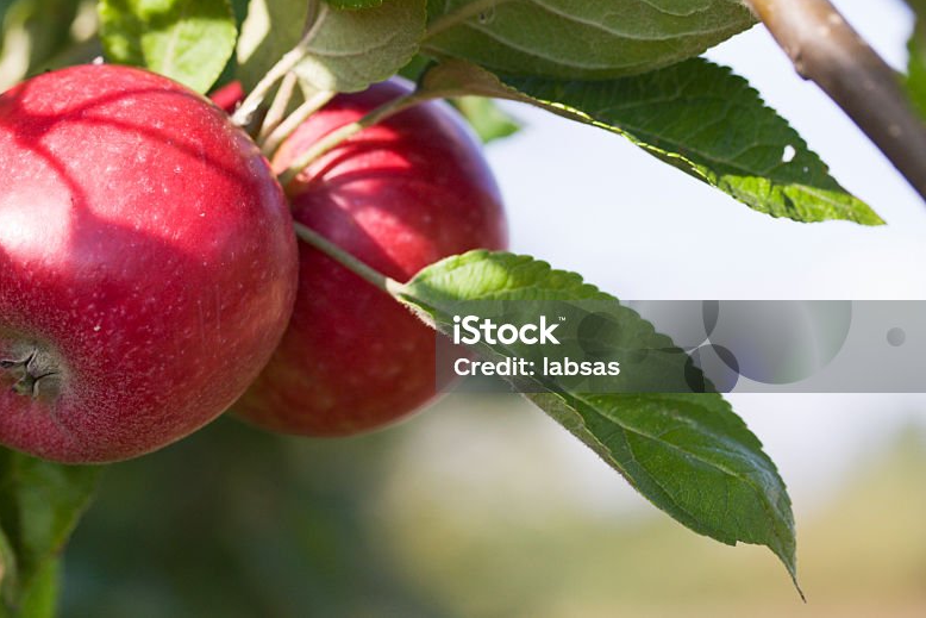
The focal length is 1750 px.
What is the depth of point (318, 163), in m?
0.335
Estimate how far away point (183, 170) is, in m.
0.288
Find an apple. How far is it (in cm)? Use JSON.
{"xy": [92, 266], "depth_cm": 28.0}
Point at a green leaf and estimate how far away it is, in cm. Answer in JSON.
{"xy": [688, 132], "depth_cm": 30.9}
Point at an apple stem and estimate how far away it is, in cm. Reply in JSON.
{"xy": [350, 131], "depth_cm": 33.0}
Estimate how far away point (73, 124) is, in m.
0.291
